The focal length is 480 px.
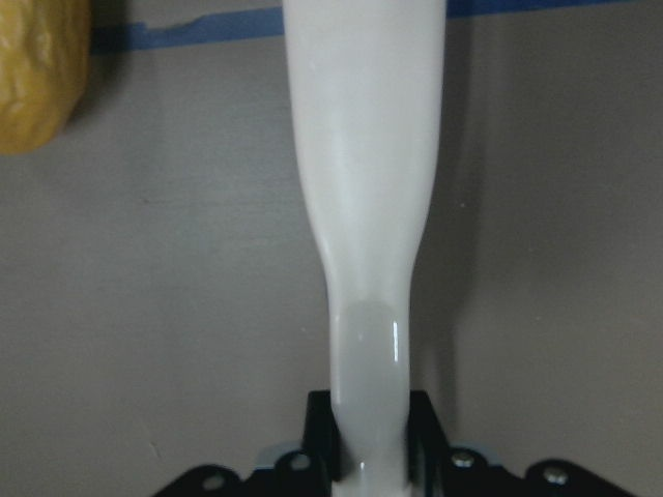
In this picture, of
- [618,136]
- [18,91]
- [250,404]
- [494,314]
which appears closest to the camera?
[18,91]

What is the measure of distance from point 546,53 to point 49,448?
11.62 inches

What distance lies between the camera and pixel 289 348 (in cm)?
21.9

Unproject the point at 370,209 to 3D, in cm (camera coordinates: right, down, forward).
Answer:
(0.8, -0.9, 12.5)

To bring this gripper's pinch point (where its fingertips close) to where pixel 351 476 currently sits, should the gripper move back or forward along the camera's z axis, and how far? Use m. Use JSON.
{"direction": "back", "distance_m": 0.027}

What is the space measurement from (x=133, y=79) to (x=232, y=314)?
0.345 feet

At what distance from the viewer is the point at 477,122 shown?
181mm

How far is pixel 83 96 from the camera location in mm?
190

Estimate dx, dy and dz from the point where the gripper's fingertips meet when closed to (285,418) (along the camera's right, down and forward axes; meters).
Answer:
(-0.036, 0.024, 0.071)

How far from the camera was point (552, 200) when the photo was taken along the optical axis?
18.9cm

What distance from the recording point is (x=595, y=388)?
213 millimetres

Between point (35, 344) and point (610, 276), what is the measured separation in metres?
0.26

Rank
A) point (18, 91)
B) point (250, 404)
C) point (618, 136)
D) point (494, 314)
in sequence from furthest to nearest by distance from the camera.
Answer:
point (250, 404)
point (494, 314)
point (618, 136)
point (18, 91)

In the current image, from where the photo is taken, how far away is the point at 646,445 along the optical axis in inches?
8.68

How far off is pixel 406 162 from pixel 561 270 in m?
0.11

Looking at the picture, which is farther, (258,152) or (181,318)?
(181,318)

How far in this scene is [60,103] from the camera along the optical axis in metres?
0.17

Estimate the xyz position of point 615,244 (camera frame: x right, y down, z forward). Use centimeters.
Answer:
(11.2, 0.0, 19.2)

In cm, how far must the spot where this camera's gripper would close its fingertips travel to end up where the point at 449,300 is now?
6.9

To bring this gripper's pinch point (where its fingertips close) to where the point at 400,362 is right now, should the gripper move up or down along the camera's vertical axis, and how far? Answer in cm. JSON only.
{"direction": "up", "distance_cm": 2.8}

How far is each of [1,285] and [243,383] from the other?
120mm

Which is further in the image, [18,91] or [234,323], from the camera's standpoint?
[234,323]

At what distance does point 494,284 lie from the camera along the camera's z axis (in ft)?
0.66

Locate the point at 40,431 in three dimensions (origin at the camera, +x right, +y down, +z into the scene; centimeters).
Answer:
(-15.3, 9.6, 24.5)

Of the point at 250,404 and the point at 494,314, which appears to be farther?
the point at 250,404

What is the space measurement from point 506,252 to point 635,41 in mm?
88

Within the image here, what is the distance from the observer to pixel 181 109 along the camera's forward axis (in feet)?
0.61
